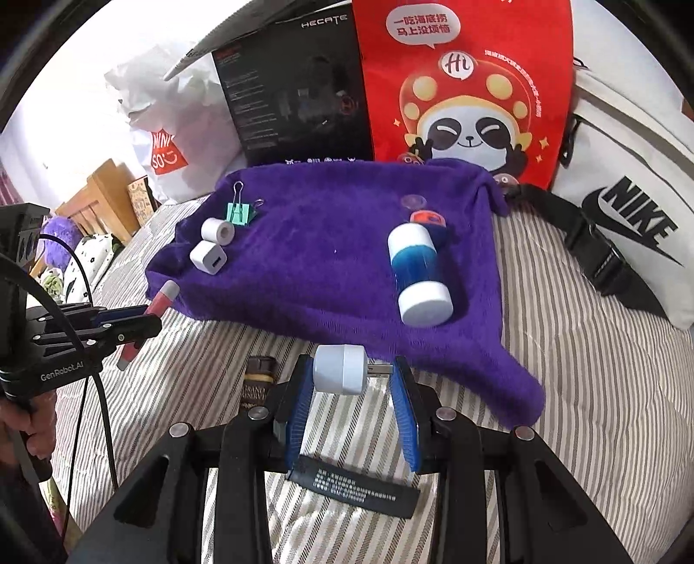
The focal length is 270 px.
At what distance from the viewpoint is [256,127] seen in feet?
1.03

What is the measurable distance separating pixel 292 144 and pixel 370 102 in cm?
13.5

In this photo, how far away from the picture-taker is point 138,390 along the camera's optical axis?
0.608 feet

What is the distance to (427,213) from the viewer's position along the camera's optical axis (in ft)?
0.76

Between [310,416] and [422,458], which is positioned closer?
[422,458]

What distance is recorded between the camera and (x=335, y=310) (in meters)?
0.20

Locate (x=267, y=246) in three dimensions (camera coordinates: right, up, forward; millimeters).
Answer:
(-89, 50, 265)

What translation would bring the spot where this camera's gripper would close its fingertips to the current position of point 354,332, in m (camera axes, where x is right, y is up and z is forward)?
(0.000, 0.014, 0.028)

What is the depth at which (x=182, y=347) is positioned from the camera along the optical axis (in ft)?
0.69

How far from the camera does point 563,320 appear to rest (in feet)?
0.56

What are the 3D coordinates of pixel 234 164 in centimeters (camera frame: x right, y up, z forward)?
(-19.8, 21.7, 37.5)

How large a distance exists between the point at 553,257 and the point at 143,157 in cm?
62.9

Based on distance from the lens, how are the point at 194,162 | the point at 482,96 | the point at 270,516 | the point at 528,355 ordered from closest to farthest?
1. the point at 270,516
2. the point at 528,355
3. the point at 482,96
4. the point at 194,162

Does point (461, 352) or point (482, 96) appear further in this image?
point (482, 96)

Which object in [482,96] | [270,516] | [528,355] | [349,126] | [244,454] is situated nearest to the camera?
[244,454]

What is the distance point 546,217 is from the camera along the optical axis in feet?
0.78

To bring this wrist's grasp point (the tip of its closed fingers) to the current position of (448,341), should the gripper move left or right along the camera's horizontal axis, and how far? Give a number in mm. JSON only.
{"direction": "right", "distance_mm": 53}

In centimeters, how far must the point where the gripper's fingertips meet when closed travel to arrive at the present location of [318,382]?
2.6

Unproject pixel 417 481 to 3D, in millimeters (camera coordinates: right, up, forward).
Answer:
(39, -111, 127)

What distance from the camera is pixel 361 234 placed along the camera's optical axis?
0.25 m

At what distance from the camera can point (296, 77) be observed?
24.3 cm

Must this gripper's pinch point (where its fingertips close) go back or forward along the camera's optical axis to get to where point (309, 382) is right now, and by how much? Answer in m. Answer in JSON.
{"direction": "back", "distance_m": 0.028}

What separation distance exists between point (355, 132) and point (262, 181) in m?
0.14

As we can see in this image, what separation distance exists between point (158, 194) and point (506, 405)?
597 mm

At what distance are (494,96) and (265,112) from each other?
0.29 meters

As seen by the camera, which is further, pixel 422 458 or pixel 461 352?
pixel 461 352

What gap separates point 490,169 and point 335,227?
0.19 meters
